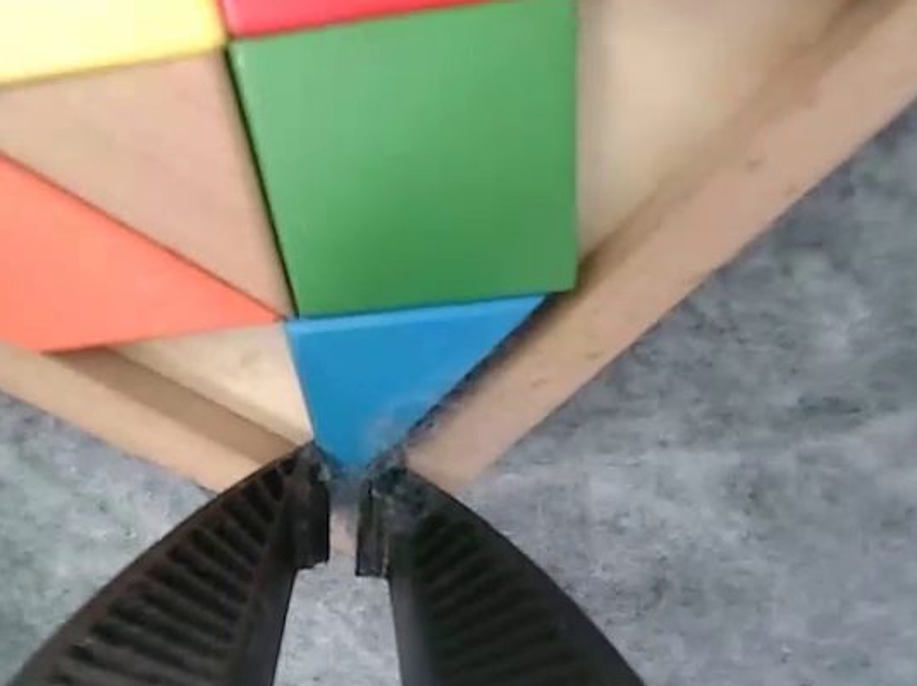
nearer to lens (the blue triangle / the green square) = the green square
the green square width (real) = 0.038 metres
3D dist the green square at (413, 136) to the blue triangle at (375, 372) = 0.037 metres
